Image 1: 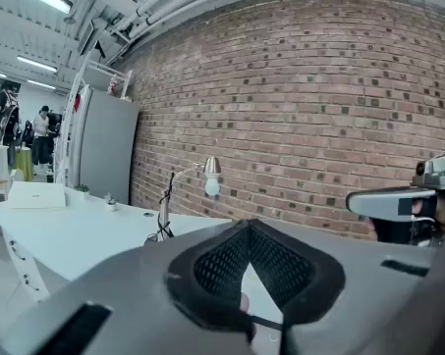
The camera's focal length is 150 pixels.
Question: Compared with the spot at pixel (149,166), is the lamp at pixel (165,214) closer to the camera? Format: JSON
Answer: {"answer": true}

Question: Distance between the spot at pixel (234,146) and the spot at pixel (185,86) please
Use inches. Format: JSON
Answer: {"answer_in": 27.4}

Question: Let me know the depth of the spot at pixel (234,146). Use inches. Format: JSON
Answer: {"answer_in": 35.0}

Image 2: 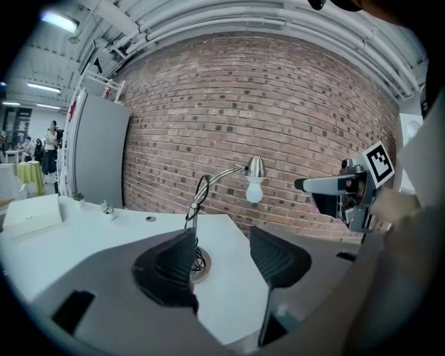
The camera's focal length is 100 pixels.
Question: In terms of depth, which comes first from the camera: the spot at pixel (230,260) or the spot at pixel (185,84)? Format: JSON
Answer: {"answer": "spot at pixel (230,260)"}

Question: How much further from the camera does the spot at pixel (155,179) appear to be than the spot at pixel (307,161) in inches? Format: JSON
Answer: {"answer_in": 10.5}

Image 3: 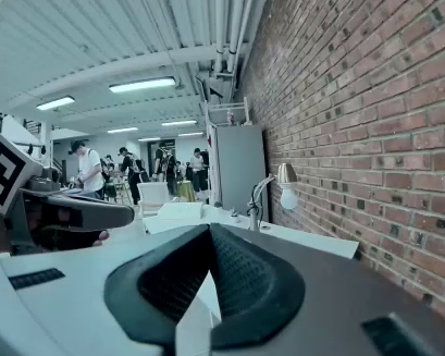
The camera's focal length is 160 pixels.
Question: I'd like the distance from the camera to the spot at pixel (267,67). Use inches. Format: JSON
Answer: {"answer_in": 52.9}

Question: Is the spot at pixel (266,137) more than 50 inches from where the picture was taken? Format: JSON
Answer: {"answer": true}

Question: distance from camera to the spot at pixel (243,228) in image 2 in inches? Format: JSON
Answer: {"answer_in": 28.2}

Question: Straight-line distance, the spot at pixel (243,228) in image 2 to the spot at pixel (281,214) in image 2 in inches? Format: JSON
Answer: {"answer_in": 11.2}

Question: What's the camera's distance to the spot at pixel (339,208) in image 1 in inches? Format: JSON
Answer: {"answer_in": 24.2}

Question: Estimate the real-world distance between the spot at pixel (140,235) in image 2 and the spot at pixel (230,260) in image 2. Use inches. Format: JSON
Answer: {"answer_in": 15.6}

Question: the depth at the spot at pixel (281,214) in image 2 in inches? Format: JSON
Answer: {"answer_in": 25.6}

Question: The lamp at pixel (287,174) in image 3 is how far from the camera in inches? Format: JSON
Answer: {"answer_in": 17.9}

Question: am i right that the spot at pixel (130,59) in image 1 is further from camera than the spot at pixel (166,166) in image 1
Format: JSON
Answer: {"answer": true}

